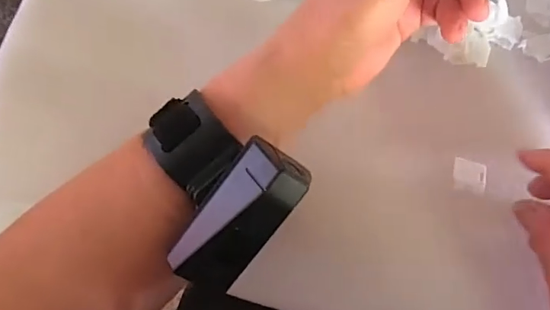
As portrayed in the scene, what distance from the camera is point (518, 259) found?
0.266 m

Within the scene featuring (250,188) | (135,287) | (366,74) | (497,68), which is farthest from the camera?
(497,68)

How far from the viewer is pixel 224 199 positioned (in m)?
0.206

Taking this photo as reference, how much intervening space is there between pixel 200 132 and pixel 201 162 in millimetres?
14

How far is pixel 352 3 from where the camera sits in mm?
211

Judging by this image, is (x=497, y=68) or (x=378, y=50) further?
(x=497, y=68)

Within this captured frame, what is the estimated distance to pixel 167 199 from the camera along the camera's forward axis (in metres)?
0.228

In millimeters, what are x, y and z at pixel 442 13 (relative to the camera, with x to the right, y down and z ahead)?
(94, -80, 254)

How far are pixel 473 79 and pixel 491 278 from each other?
0.428 feet

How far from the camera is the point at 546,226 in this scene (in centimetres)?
23.6

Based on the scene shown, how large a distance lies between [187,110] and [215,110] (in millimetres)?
14

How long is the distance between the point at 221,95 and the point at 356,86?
7.5cm

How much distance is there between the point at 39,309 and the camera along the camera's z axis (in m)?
0.220

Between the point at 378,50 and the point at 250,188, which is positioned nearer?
the point at 250,188

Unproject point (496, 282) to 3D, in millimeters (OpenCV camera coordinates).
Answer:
(128, 74, 268)

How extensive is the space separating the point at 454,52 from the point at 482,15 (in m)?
0.079

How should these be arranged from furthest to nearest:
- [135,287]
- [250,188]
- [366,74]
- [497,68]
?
[497,68] > [366,74] > [135,287] > [250,188]

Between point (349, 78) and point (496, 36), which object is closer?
point (349, 78)

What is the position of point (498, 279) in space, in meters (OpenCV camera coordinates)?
(0.129, 0.072, 0.268)

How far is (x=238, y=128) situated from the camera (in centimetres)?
23.3

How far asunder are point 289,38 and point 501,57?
17.4 centimetres

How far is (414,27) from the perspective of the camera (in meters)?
0.269

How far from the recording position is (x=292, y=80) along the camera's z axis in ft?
0.764
